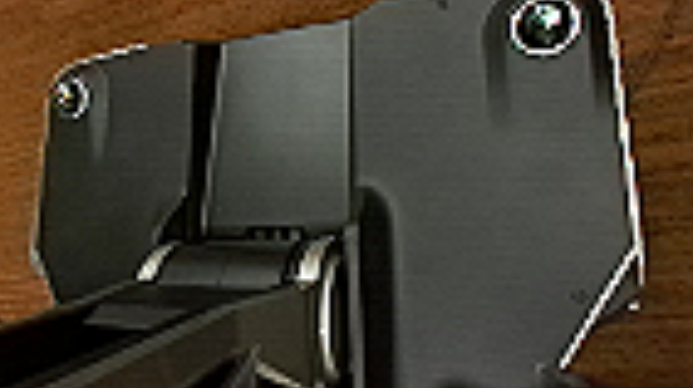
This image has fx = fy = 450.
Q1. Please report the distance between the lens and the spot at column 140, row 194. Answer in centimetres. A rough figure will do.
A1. 51

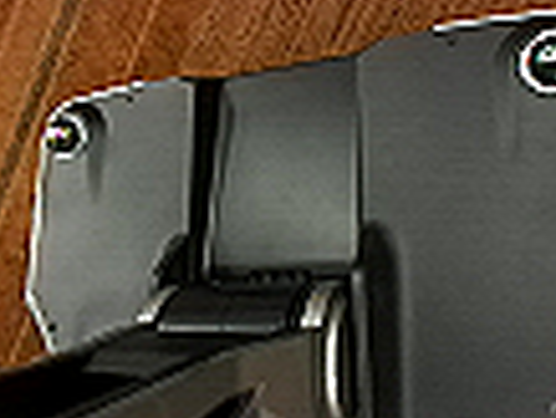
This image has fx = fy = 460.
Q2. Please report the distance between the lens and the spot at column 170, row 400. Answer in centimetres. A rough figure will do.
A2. 22

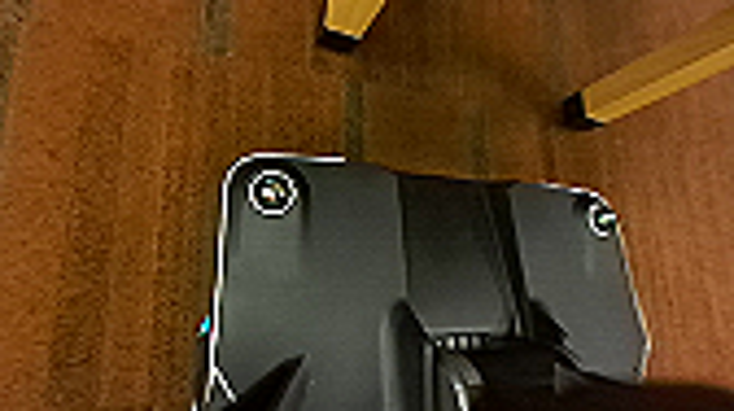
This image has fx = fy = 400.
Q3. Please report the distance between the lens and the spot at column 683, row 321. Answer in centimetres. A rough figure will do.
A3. 113

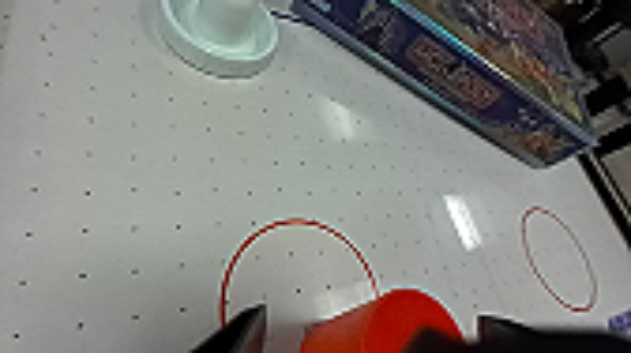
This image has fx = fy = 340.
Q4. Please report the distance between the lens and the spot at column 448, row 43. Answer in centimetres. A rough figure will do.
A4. 37

